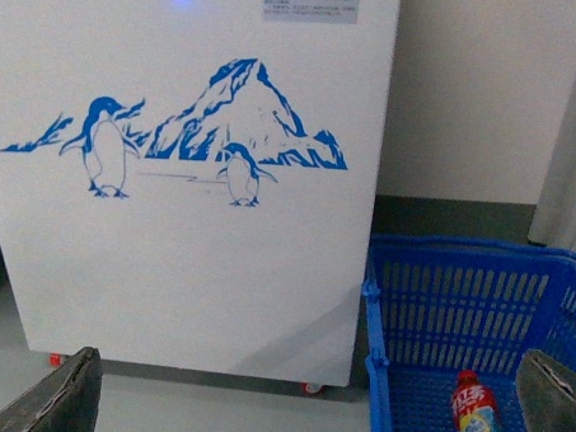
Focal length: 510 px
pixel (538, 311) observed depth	80.3 cm
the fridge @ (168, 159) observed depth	63.2 cm
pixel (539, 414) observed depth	9.3 cm
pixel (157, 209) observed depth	66.3 cm
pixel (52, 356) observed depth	86.2 cm
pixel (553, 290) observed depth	77.7 cm
